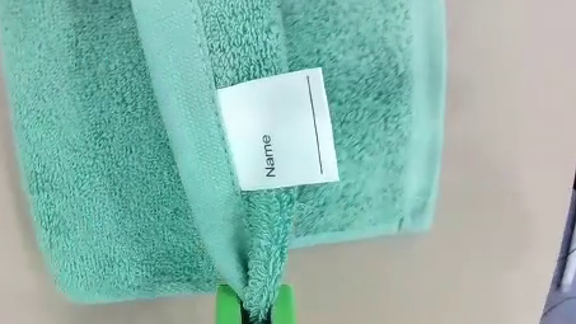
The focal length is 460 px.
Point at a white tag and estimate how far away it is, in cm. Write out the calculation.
Position in the image: (276, 130)
Edge pixels: (228, 142), (330, 123)
Apparent size = √((330 − 228)² + (142 − 123)²) = 104 px
Real size ≈ 2.9 cm
Distance = focal length × real size ÷ apparent size = 460 × 2.9 ÷ 104 = 12.8 cm
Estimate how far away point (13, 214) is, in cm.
17.8
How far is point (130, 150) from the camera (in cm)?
17.8
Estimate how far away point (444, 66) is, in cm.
19.0
